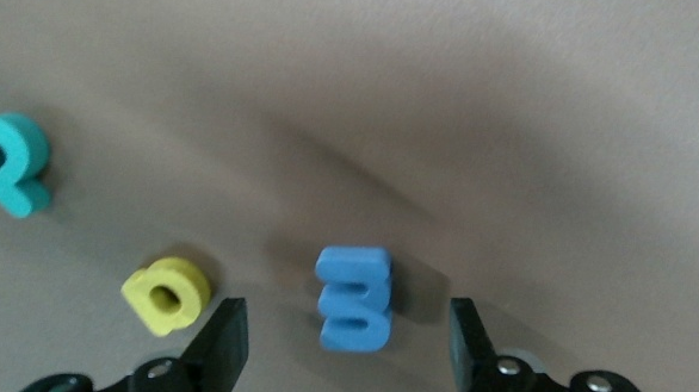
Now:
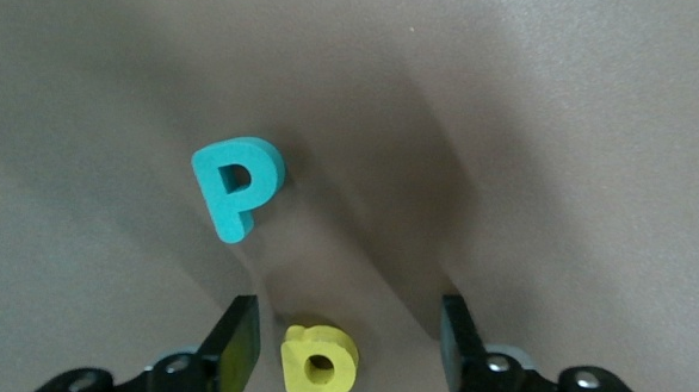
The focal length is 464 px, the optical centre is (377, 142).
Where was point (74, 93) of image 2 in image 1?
out of view
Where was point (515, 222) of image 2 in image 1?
[247, 82]
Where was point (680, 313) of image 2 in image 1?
[447, 98]
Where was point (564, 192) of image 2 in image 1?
[270, 32]
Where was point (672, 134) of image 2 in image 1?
out of view
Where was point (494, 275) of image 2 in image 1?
[262, 142]
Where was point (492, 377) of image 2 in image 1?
on the gripper
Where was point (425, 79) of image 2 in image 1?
out of view
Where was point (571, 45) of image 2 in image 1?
out of view
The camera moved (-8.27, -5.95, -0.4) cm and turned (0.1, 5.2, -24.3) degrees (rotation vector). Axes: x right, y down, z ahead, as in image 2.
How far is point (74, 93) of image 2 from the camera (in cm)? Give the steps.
Same point in image 1: out of view, so can't triangulate
Estimated depth ~ 14.3 cm
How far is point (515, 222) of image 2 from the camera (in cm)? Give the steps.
Same point in image 1: (247, 82)
Lens distortion: small
Without the rotation = (247, 82) rotated by (-0.1, -5.2, 24.3) degrees = (239, 23)
Parallax in x = 239 - 515 = -276 px
Pixels from centre = 239 - 377 = -138 px
Depth = (focal length * move right - pixels from centre * move ahead) / parallax = (464 * (-8.27) - (-138) * (-0.4)) / (-276) = (-3837.28 - 55.2) / (-276) = -3892.48 / (-276) = 14.1 cm
